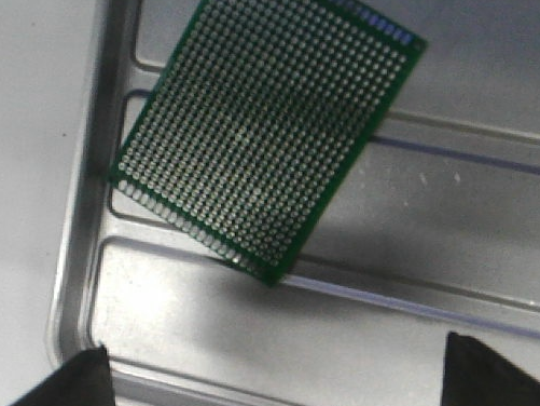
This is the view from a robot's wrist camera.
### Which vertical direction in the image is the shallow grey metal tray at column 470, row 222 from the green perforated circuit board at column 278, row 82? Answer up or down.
down

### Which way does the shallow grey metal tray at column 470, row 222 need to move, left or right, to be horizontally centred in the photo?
left

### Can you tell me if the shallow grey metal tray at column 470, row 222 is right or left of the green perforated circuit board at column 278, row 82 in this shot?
right

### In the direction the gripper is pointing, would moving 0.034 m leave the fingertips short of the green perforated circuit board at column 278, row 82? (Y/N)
Y

